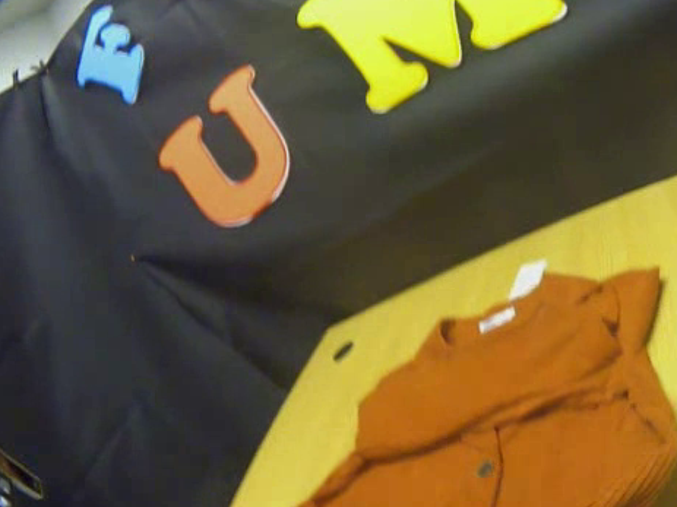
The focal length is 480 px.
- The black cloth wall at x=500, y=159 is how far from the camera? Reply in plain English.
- I'd say 0.736 metres.
